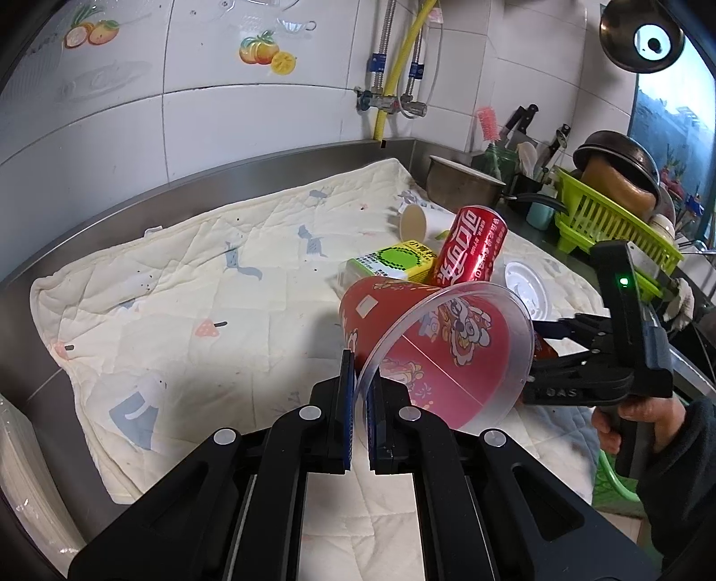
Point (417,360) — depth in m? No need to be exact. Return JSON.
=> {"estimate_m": 0.17}
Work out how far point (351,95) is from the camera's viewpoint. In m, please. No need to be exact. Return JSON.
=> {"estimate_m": 0.42}
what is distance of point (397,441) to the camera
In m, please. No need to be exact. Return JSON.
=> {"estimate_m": 0.07}
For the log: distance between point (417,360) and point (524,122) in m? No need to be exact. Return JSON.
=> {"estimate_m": 0.89}
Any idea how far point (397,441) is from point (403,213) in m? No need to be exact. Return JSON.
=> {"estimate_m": 0.37}
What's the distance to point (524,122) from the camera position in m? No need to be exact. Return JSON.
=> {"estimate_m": 0.64}
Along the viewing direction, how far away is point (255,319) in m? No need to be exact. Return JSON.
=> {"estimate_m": 0.26}
